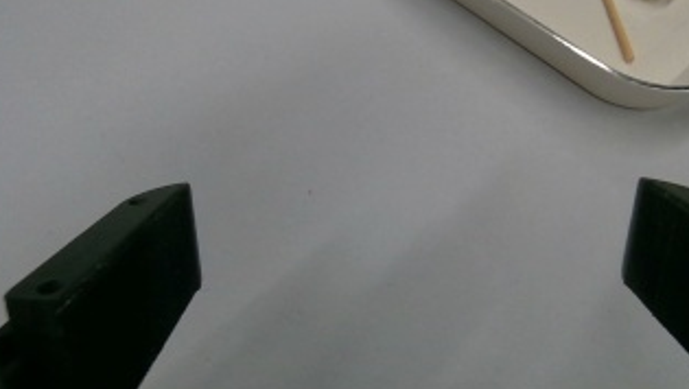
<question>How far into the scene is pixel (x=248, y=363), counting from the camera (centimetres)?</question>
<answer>12.2 cm.</answer>
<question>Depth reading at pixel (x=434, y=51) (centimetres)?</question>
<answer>17.0 cm.</answer>
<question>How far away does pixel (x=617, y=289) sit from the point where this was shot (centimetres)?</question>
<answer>12.7 cm.</answer>
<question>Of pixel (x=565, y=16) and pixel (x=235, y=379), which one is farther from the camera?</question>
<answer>Pixel (x=565, y=16).</answer>
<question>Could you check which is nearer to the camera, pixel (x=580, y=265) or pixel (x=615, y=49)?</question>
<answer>Pixel (x=580, y=265).</answer>
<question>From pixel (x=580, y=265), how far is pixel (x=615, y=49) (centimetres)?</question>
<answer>8.7 cm.</answer>
